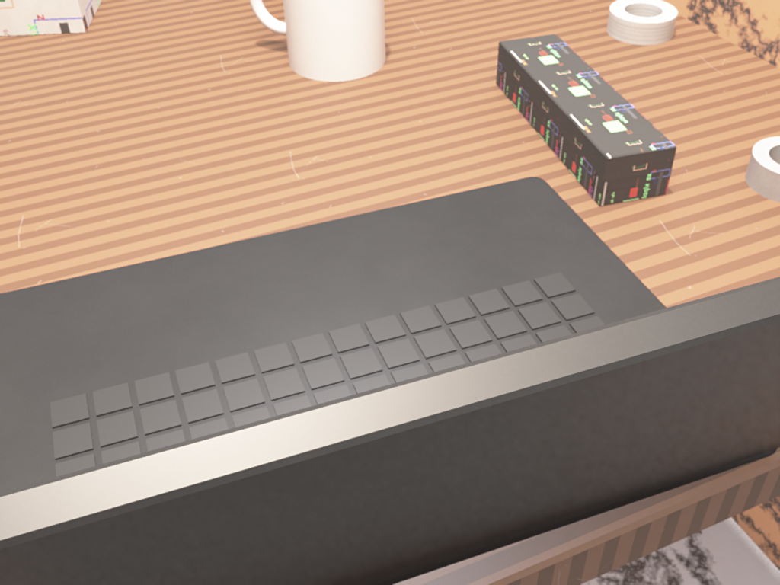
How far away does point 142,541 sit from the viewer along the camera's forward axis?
0.142m

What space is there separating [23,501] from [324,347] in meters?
0.296

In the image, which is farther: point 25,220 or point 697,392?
point 25,220

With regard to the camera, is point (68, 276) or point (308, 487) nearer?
point (308, 487)

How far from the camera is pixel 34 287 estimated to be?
18.04 inches

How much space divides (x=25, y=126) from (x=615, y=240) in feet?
1.386

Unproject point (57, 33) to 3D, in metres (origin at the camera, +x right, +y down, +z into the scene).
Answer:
(-0.289, -0.226, 0.747)

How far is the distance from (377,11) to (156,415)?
0.392m

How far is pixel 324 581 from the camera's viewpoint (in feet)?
0.876

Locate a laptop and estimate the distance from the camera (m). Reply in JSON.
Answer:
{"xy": [375, 449], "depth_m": 0.139}

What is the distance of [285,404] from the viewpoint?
0.389 meters

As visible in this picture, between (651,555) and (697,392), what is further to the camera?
(651,555)

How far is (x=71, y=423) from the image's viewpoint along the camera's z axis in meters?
0.383

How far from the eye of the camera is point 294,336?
0.425m

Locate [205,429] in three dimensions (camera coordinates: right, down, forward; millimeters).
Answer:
(-81, 60, 378)

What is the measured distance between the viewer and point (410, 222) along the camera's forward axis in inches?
19.67

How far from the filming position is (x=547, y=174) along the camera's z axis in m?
0.560

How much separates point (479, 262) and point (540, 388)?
0.331 metres
